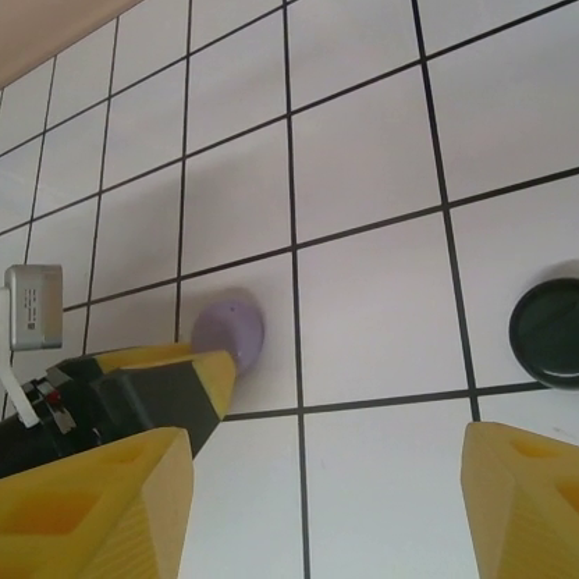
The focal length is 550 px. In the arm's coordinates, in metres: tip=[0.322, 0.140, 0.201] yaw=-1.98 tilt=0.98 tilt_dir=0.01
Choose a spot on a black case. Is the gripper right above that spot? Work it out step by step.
Black case: pixel (569, 331)
Going straight down, the gripper lands at: (549, 466)
Offset right in the picture ~ 0.020 m
Offset up in the picture ~ 0.054 m
Picture right, in the arm's axes = (cos(yaw), sin(yaw)) = (cos(-1.98), sin(-1.98)) = (-0.398, -0.917)
Picture up, in the arm's axes = (-sin(yaw), cos(yaw)) = (0.917, -0.398)
Move = offset right * picture right + offset up * picture up = 0.020 * (-0.398, -0.917) + 0.054 * (0.917, -0.398) = (0.042, -0.040) m
Goal = tip + move = (0.322, 0.140) + (0.042, -0.040) = (0.364, 0.100) m
Distance to move = sqrt(0.042**2 + (-0.040)**2) = 0.058 m
Lined up (within 0.02 m)? 0.058 >= 0.02, so no
